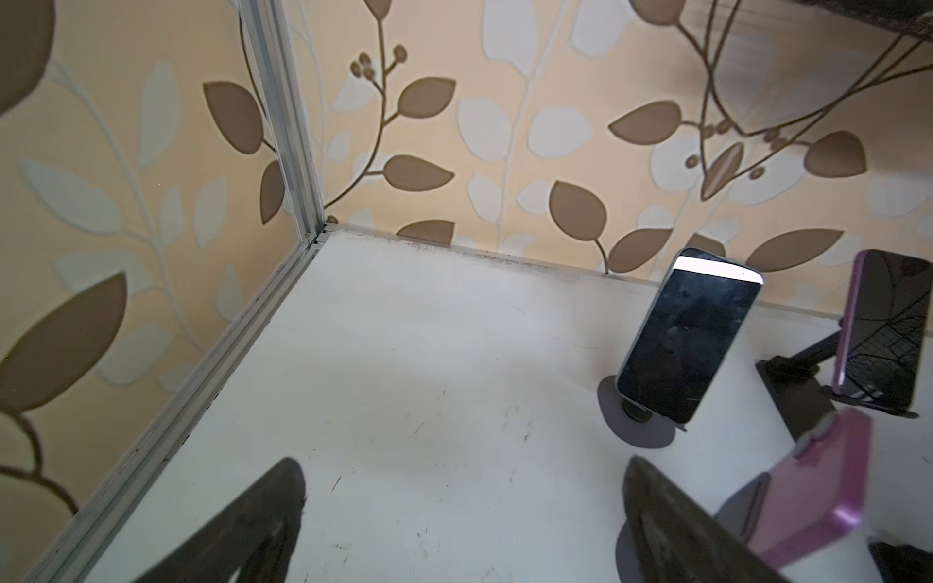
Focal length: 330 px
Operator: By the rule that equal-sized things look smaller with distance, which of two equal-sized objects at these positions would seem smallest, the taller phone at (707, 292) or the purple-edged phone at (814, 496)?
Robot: the taller phone
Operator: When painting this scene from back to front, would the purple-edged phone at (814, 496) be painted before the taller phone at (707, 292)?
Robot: no
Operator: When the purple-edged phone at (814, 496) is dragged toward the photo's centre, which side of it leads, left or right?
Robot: left
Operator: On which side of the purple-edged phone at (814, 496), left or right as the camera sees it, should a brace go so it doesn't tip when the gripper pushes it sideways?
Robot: right
